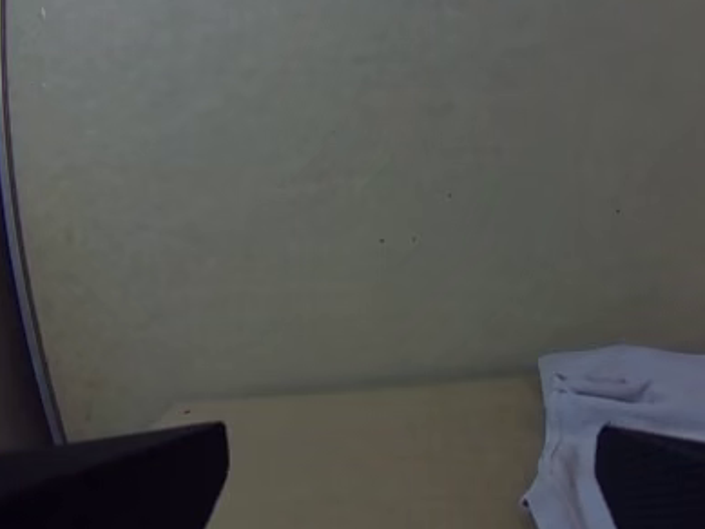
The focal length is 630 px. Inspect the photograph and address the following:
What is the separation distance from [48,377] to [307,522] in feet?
1.37

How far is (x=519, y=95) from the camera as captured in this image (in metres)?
0.53

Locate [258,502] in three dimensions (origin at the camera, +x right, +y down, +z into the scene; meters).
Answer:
(-0.060, 0.146, 0.365)

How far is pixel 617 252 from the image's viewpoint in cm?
54.5

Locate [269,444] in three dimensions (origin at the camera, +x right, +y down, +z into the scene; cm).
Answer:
(-6.3, 13.2, 44.6)

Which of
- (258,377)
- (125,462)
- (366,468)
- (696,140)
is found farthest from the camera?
(258,377)

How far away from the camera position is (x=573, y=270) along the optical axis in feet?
1.81

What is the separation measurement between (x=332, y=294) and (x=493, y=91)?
23.6 centimetres

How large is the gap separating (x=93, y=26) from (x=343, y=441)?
0.46 meters

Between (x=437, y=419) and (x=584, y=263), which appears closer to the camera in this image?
(x=437, y=419)

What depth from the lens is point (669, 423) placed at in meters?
0.37

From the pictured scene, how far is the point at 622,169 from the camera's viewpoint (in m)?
0.53

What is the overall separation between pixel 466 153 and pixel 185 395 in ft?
1.20

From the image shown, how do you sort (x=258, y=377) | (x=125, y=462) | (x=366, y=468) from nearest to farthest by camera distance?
1. (x=125, y=462)
2. (x=366, y=468)
3. (x=258, y=377)

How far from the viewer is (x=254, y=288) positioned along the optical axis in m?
0.59

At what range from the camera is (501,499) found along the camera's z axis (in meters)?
0.34

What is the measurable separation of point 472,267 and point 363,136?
0.15 meters

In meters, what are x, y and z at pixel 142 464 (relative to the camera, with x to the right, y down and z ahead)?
(-0.028, 0.026, 0.075)

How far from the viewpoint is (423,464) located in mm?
390

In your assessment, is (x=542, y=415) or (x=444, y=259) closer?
(x=542, y=415)

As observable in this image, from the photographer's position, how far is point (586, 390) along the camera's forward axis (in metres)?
0.44

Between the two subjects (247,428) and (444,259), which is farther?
(444,259)

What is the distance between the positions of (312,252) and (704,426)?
1.198 ft
